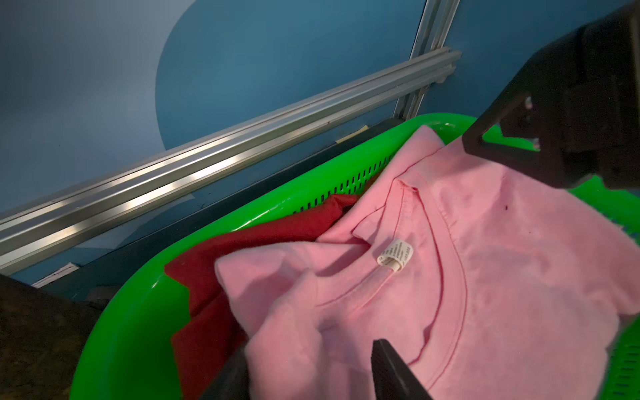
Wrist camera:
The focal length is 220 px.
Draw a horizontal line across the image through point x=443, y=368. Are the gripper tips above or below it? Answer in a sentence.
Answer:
The gripper tips appear above point x=443, y=368 in the image.
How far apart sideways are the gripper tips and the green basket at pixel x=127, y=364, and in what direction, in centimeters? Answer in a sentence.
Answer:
Taken left-right from the claw, the green basket at pixel x=127, y=364 is located 9.8cm left.
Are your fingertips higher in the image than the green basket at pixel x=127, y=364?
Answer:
Yes.
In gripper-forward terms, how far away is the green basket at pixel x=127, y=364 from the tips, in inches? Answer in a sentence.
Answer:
Only counting the approach direction, the green basket at pixel x=127, y=364 is forward of the fingertip plane by 0.3in.
